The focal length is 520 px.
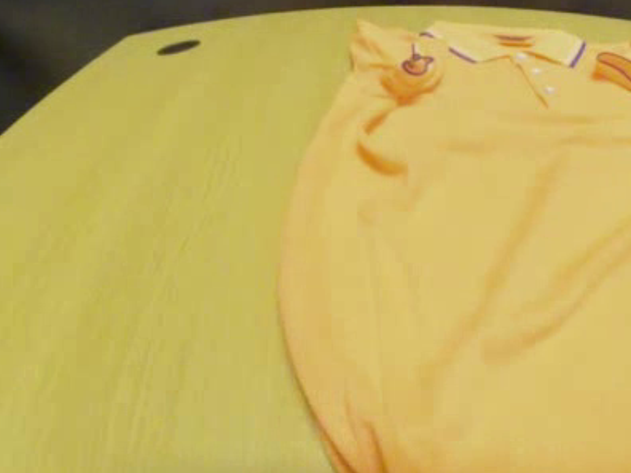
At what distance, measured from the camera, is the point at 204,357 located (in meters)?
0.219

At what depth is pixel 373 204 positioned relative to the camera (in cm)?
28.7

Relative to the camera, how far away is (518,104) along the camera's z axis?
374 mm

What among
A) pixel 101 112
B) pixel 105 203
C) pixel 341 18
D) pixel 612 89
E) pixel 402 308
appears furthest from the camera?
pixel 341 18

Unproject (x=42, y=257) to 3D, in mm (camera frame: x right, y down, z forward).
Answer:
(-182, 10, 302)

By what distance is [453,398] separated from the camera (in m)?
0.178

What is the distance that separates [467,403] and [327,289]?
0.302ft

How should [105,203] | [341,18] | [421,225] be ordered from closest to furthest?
[421,225], [105,203], [341,18]

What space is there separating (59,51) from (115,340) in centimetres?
85.4

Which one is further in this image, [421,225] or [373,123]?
[373,123]

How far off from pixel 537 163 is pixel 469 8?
516 mm

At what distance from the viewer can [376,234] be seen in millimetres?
265

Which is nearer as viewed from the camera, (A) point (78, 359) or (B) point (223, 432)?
(B) point (223, 432)

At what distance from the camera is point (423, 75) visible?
0.389 m

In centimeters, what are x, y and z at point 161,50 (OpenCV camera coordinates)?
(-22.9, -29.8, 66.1)

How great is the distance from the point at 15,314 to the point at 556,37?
590 millimetres

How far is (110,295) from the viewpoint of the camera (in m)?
0.262

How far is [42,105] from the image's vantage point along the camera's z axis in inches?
22.12

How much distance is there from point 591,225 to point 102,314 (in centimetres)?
26.6

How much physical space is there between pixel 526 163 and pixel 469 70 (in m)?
0.191

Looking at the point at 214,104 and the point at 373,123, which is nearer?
the point at 373,123

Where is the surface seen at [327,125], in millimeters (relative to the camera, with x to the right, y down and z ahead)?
(6, -93, 368)

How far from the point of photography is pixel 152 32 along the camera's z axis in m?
0.777
